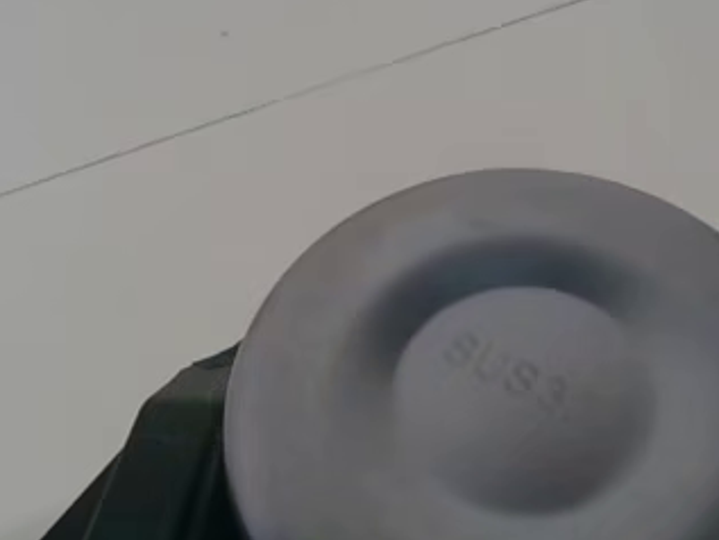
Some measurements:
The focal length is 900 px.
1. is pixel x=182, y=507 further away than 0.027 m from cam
Yes
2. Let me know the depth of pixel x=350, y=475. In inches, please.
2.5 in
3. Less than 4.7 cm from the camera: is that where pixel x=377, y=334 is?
No
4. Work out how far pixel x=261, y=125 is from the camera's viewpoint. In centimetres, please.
20.3 cm
